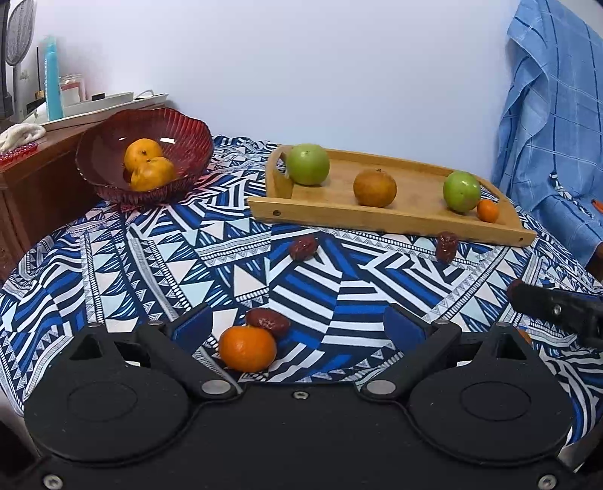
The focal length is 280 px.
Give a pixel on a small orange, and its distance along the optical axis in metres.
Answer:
(488, 210), 0.325 metres

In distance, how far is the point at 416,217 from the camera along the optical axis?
286 millimetres

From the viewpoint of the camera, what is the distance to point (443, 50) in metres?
0.542

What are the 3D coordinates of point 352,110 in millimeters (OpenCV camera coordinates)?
(133, -322, 654)

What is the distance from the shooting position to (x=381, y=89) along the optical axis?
620 mm

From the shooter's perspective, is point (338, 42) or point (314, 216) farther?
point (338, 42)

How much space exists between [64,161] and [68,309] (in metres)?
0.259

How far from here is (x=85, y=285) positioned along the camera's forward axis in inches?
8.14

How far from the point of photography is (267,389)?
61 mm

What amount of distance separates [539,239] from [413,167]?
0.280 meters

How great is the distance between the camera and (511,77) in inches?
21.36

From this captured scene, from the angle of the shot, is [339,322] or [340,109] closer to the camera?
[339,322]

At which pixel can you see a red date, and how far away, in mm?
(268, 320), 181 mm

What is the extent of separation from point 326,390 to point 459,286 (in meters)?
0.230

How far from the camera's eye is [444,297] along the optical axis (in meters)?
0.224

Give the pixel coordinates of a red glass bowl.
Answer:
[189, 132]

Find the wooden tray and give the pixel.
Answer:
(392,221)

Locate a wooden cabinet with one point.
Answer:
[34, 189]

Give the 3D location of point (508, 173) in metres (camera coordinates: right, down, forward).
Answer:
(0.611, -0.187, 0.639)

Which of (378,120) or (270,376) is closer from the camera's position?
(270,376)

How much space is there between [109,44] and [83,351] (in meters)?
0.900

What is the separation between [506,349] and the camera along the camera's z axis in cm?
7.4
